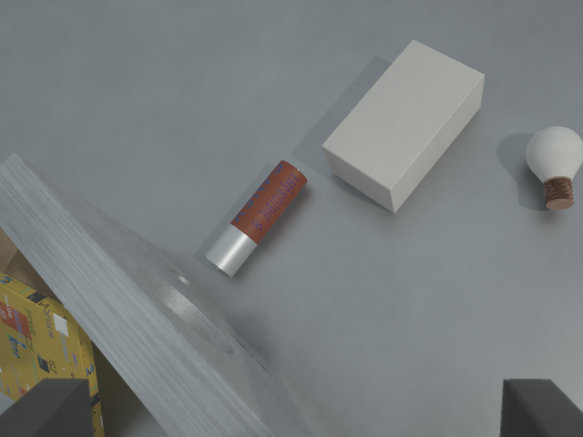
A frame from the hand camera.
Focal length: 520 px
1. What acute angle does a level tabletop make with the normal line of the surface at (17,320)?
41 deg
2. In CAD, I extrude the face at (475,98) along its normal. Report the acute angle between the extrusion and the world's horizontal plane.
0 deg
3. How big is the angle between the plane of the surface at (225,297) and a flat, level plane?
0 deg
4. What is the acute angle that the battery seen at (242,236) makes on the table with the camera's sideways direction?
51 deg
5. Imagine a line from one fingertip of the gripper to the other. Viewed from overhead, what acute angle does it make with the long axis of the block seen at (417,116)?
50 deg
